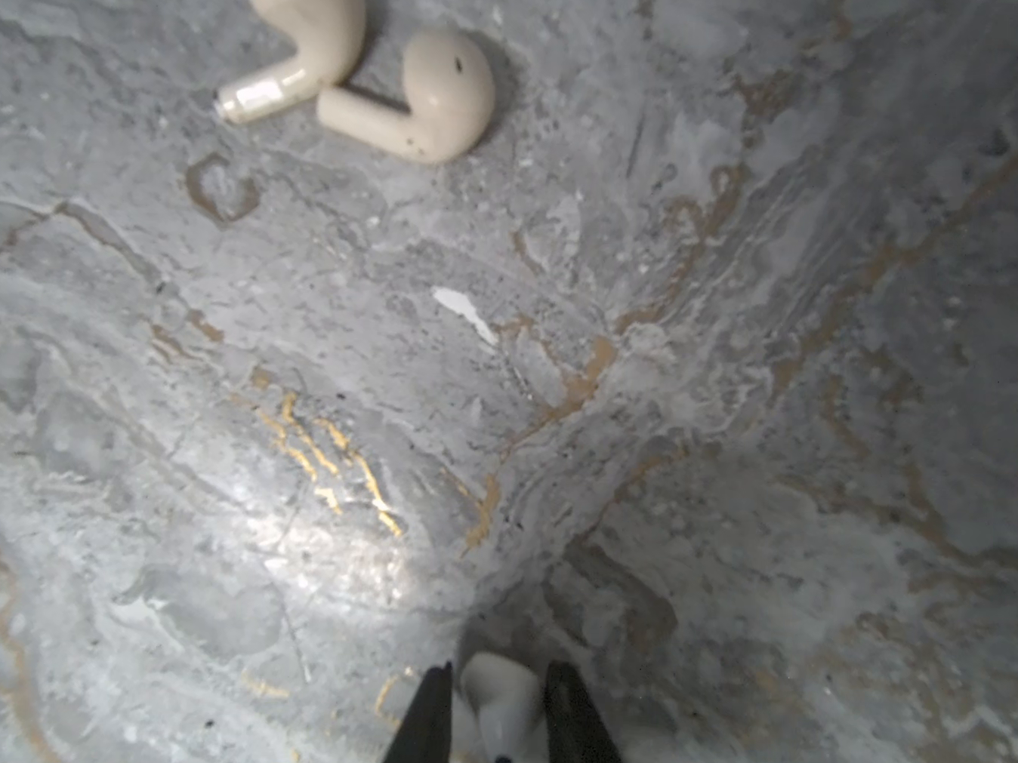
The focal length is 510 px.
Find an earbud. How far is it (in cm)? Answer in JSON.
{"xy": [448, 84], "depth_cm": 7.8}
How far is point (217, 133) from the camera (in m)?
0.094
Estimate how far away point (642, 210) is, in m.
0.090
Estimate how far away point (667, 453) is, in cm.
9.5
